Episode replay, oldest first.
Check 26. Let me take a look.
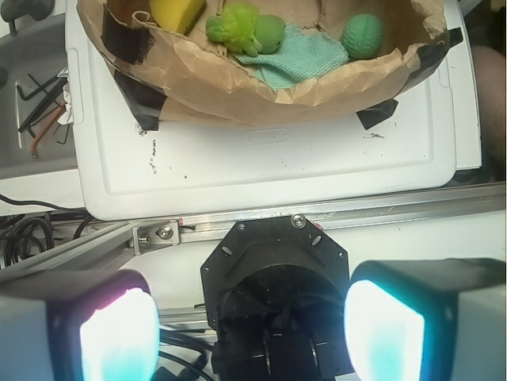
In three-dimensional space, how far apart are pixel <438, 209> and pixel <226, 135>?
240 mm
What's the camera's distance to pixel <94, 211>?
277 mm
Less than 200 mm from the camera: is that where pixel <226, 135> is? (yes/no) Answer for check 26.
No
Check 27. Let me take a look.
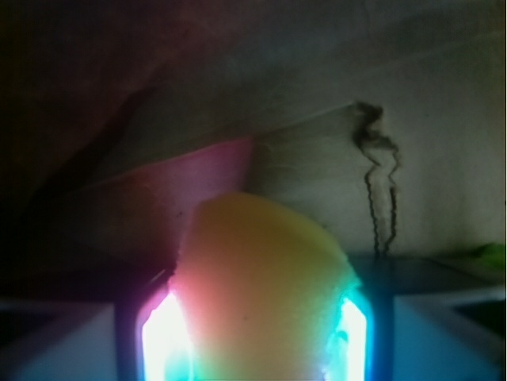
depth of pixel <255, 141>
67 mm
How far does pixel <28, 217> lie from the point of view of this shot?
70 mm
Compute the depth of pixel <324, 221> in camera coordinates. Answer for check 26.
274 mm
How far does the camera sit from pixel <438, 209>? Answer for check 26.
269 mm
